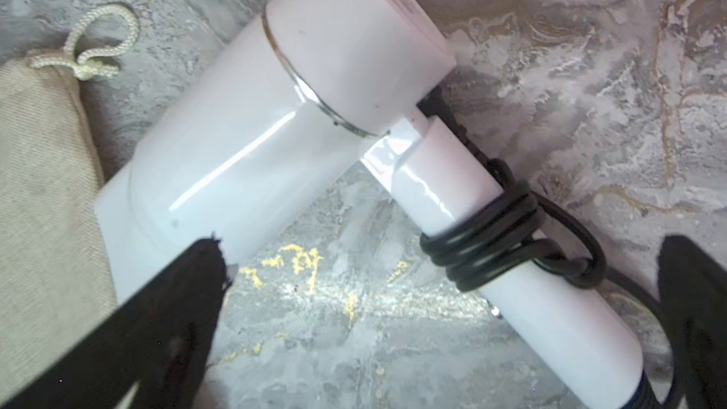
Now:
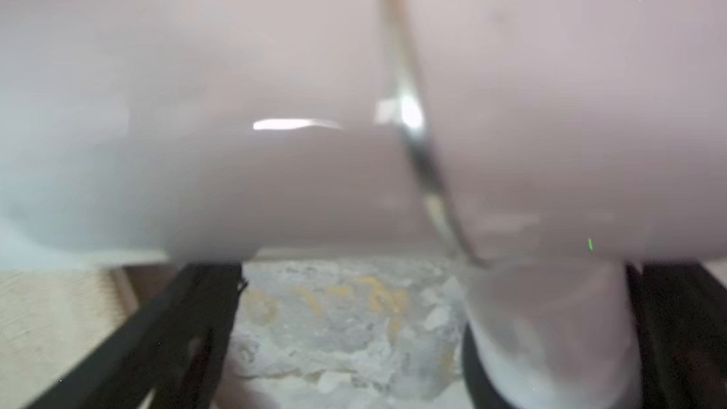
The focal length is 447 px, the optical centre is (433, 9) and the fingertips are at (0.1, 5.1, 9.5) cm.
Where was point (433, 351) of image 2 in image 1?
[339, 298]
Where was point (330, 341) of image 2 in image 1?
[267, 310]
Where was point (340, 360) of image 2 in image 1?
[275, 326]
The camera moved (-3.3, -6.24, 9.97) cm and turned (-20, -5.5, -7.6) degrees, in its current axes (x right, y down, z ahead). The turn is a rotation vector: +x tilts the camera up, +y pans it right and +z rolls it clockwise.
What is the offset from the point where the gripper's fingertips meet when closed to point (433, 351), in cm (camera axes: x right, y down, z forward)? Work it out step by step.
Same point in image 1: (339, 298)
Lens distortion: small
Corrected for the turn = (339, 298) rotated by (20, 5.5, 7.6) degrees = (371, 99)
Disparity in y = 99 - 351 = -252 px
Pixels from centre = 99 - 9 = 90 px
Depth = (focal length × move down - pixels from centre × move ahead) / disparity = (447 × (-6.24) - 90 × 9.97) / (-252) = (-2789.28 - 897.3) / (-252) = -3686.58 / (-252) = 14.6 cm
Right of the camera ≈ 0.0 cm
Down from the camera ≈ 10.4 cm
Offset = (right, down, depth) - fingertips = (0.0, 10.4, 14.6) - (0.1, 5.1, 9.5) = (-0.1, 5.3, 5.1) cm
Would the fingertips close on that exact spot? no
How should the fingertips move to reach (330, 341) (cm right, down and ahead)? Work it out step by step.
Same point in image 1: (267, 310)
Lens distortion: small
Corrected for the turn = (267, 310) rotated by (20, 5.5, 7.6) degrees = (311, 98)
Disparity in y = 98 - 341 = -243 px
Pixels from centre = 98 - 9 = 89 px
Depth = (focal length × move down - pixels from centre × move ahead) / disparity = (447 × (-6.24) - 89 × 9.97) / (-243) = (-2789.28 - 887.33) / (-243) = -3676.61 / (-243) = 15.1 cm
Right of the camera ≈ -3.5 cm
Down from the camera ≈ 10.5 cm
Offset = (right, down, depth) - fingertips = (-3.5, 10.5, 15.1) - (0.1, 5.1, 9.5) = (-3.6, 5.4, 5.6) cm
Would the fingertips close on that exact spot? no
